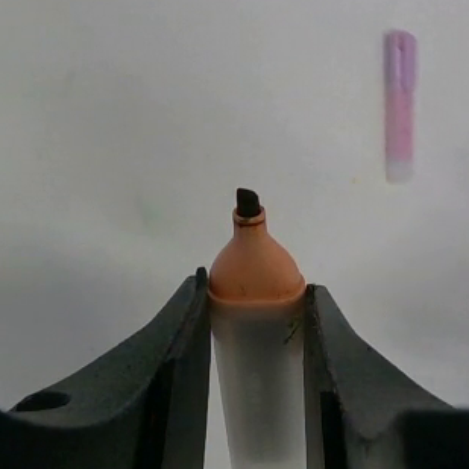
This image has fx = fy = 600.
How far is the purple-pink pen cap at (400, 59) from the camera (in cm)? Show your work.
Real size ~ 4.6 cm
Opposite edges: (400, 31), (400, 90)
Size in the image = 90 - 31 = 59 px
Depth = focal length * real size / size in the image = 600 * 4.6 / 59 = 46.8 cm
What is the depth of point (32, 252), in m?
0.32
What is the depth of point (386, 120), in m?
0.48
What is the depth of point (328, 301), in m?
0.13
